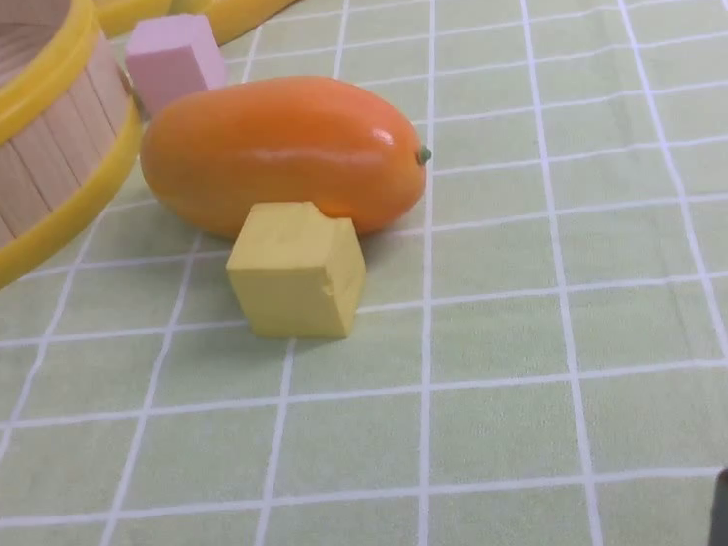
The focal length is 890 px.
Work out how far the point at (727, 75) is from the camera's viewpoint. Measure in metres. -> 0.367 metres.
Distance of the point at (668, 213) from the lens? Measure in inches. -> 12.6 inches.
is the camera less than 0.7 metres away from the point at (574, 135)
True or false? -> True.
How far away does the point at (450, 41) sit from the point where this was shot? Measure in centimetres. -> 44.7 centimetres.
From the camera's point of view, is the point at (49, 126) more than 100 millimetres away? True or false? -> True.
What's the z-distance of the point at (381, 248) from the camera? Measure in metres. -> 0.344 metres.
